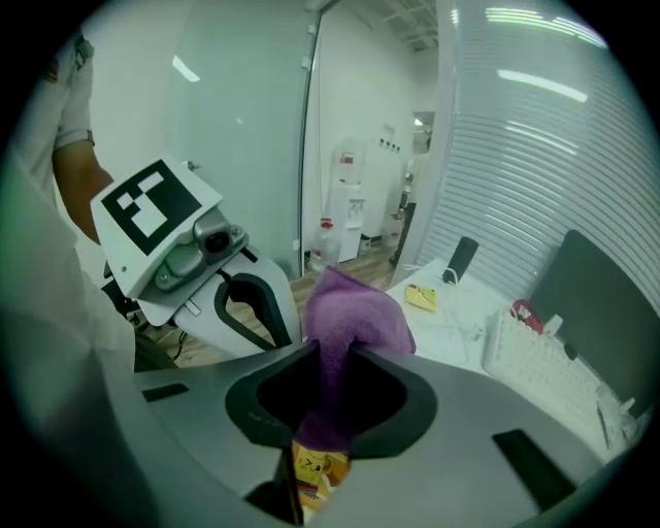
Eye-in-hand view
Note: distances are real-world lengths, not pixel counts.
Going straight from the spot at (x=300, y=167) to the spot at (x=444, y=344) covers 48.4 inches.
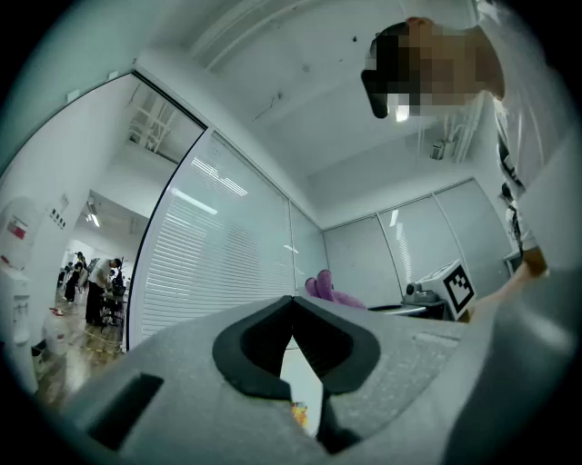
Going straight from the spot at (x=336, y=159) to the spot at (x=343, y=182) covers 22.1 inches.
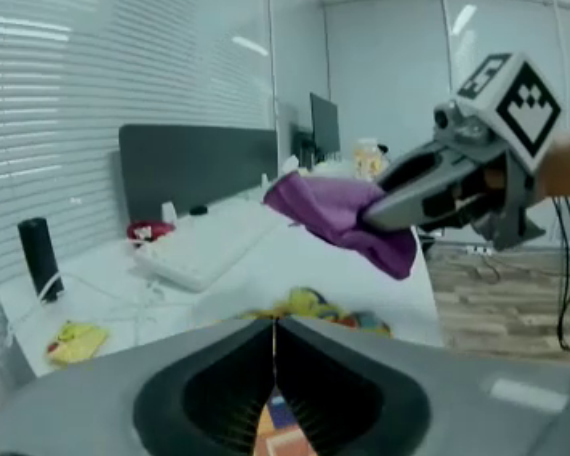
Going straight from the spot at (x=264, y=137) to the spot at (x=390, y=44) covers 75.6 inches.
